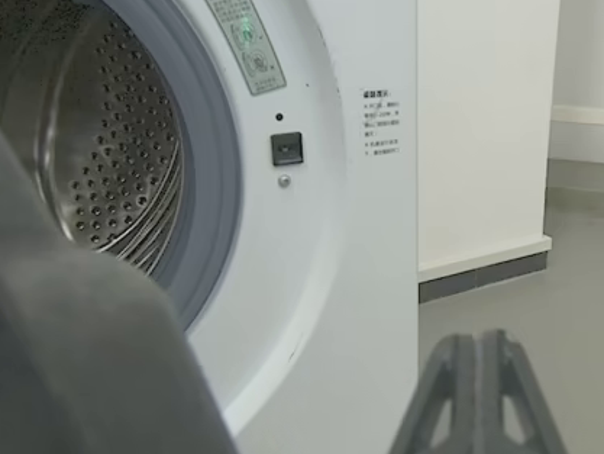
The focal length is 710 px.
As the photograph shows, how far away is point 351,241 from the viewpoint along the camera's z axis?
0.549 meters

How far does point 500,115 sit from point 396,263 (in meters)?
0.813

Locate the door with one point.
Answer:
(2,389)

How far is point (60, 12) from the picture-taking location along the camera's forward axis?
81.8 centimetres

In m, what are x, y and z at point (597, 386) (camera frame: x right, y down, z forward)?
(0.449, 0.244, 1.024)

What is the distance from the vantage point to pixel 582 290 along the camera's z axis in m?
1.319

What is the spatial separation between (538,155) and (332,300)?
926 mm

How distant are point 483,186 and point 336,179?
84.6 cm

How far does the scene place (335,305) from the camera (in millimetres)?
562

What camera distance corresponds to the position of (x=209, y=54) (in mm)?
494

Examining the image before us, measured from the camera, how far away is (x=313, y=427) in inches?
23.34

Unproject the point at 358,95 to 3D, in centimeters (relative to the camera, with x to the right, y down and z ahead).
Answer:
(4.0, -9.2, 51.5)

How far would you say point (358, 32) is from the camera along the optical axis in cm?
49.9

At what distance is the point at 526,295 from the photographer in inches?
52.23

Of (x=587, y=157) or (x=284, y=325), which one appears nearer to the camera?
(x=284, y=325)

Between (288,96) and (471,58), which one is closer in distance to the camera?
(288,96)

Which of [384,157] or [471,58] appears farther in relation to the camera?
[471,58]

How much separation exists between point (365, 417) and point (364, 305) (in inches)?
4.28
